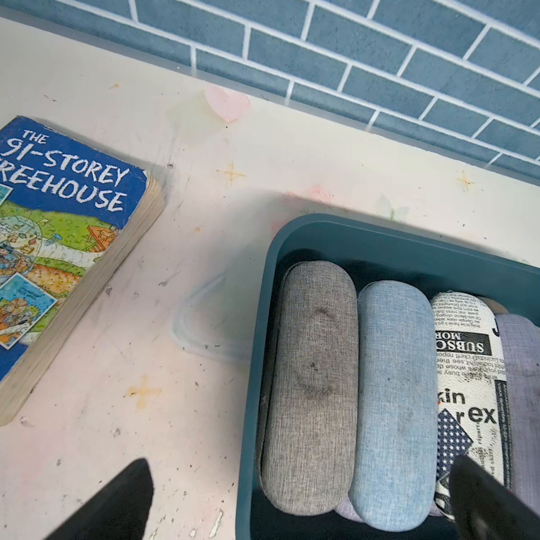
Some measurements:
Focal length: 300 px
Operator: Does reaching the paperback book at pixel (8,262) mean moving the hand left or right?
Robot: left
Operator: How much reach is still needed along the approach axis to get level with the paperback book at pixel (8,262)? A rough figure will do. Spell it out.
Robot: fourteen centimetres
